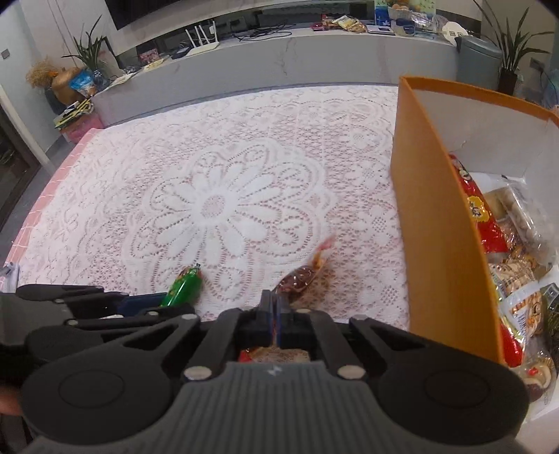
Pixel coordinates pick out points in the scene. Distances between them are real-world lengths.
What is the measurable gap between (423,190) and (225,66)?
150.9 cm

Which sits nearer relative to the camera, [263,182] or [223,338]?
[223,338]

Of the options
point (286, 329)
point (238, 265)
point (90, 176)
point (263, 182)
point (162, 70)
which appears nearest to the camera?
point (286, 329)

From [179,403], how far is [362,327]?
6.2 cm

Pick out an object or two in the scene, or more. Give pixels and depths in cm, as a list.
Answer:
- grey counter (314, 59): 117.1 cm

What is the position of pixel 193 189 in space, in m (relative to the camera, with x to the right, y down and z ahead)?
(-0.101, -0.056, 0.306)

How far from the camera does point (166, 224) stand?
281mm

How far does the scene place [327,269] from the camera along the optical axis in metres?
0.216

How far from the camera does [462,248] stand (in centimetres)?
10.4

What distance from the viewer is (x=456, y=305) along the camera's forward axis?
0.105 metres

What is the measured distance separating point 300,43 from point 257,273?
136.0cm

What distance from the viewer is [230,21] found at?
1.203 metres

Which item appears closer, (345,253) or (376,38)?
(345,253)

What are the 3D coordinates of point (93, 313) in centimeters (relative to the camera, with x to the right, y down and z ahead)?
(-13.9, 5.9, 15.7)

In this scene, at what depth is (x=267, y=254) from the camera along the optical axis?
9.25 inches

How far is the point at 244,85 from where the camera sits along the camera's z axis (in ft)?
4.470

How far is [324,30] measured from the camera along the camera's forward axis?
1.095 m

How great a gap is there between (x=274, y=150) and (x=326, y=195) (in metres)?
0.102
